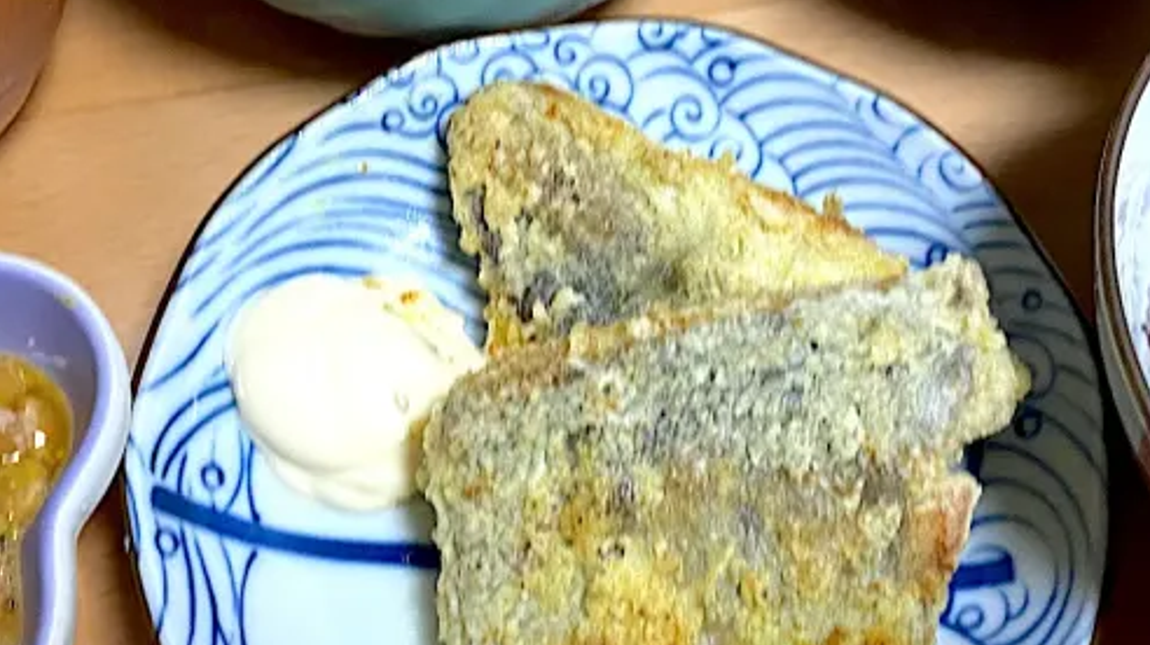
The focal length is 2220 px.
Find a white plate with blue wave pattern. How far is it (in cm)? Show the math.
Position in the image: (358, 583)
Edges: (134, 519), (1102, 526)
Size in pixels = √((1102 − 134)² + (526 − 519)²) = 968 px
Actual size ≈ 13.9 cm
Depth = focal length × actual size / size in pixels = 2220 × 13.9 / 968 = 31.9 cm
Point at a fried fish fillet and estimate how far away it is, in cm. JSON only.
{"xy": [709, 541], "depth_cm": 31.2}
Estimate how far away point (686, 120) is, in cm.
35.6
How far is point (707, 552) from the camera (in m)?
0.31
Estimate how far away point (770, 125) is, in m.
0.36
